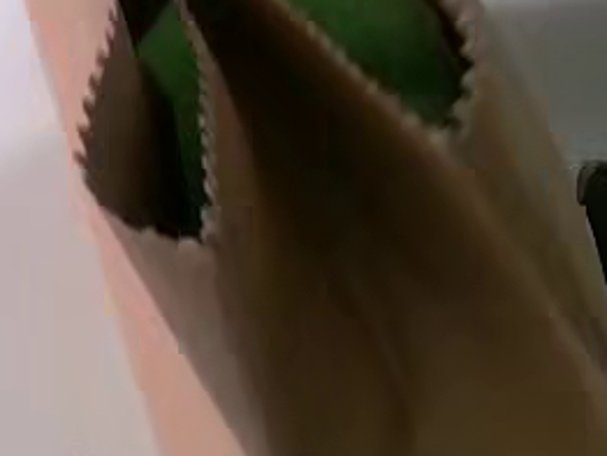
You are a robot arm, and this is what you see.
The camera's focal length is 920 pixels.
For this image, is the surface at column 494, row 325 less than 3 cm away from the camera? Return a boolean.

false

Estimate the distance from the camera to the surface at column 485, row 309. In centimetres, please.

7.0

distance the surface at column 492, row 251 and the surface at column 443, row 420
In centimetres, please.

1.4

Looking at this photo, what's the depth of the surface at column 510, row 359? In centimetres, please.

7.1

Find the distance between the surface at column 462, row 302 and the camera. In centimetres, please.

7.0

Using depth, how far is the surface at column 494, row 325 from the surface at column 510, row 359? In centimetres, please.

0.3

